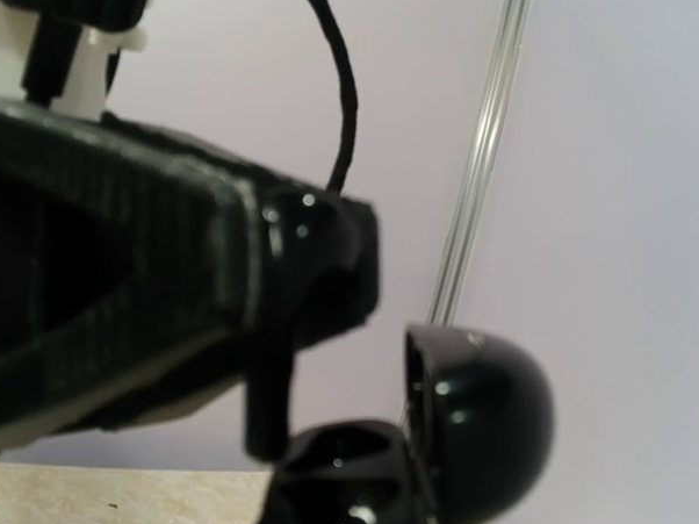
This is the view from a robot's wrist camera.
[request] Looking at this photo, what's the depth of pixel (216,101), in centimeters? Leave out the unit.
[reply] 72.8
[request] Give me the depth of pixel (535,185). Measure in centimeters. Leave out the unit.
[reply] 85.5
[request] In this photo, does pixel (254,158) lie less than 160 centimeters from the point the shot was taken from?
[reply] yes
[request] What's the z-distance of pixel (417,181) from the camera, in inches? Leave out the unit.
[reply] 36.0
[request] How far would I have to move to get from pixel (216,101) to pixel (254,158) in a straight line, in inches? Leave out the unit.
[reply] 3.6
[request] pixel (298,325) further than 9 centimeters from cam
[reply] no
